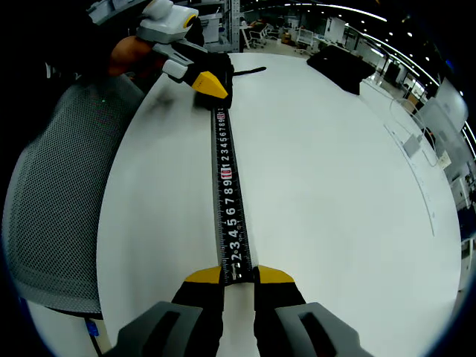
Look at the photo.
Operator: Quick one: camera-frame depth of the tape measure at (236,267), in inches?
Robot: approx. 4.2 in
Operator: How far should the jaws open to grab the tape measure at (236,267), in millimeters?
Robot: approx. 24 mm
